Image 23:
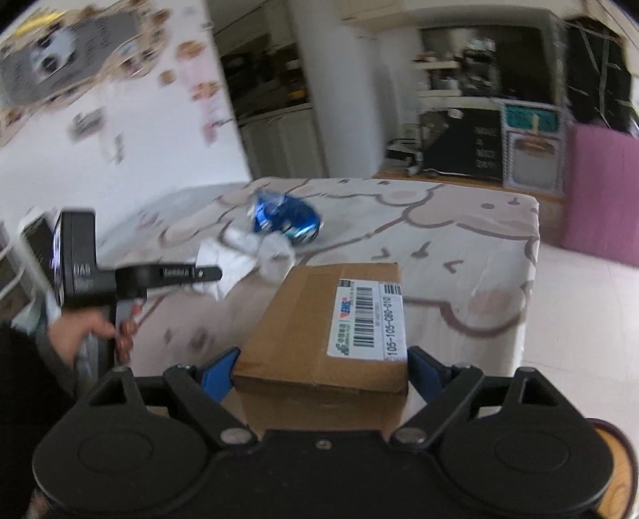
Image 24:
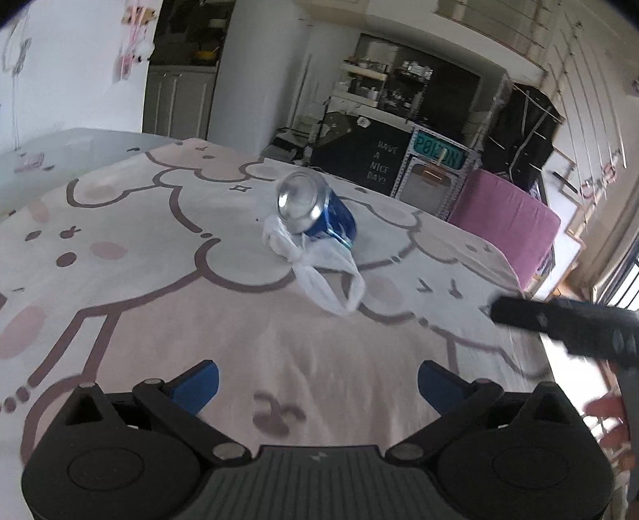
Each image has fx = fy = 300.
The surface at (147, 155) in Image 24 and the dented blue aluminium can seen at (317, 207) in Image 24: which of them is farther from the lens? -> surface at (147, 155) in Image 24
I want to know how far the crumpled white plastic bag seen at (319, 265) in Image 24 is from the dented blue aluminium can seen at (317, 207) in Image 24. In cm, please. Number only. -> 5
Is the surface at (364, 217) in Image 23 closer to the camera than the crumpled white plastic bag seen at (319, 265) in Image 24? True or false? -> false
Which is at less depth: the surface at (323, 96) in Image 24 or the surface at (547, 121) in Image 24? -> surface at (547, 121) in Image 24
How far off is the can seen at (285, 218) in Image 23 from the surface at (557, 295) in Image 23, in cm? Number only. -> 143
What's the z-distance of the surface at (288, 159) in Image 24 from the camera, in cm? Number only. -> 220
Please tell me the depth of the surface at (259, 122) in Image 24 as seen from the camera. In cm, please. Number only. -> 198
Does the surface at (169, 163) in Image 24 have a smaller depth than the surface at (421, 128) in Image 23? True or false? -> true
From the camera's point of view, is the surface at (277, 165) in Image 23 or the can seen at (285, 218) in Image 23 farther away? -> surface at (277, 165) in Image 23
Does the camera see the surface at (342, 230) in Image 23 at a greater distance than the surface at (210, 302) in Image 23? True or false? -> true
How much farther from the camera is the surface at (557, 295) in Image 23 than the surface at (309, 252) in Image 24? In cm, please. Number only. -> 87
